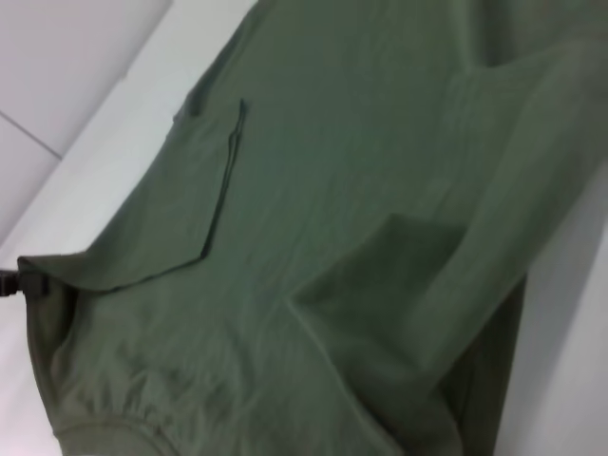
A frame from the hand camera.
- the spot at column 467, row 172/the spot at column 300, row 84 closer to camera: the spot at column 467, row 172
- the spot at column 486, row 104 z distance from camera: 12 inches
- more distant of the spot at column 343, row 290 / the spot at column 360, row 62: the spot at column 360, row 62
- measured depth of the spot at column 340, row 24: 20 inches
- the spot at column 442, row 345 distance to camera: 9 inches
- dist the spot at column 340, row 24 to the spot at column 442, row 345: 13 inches
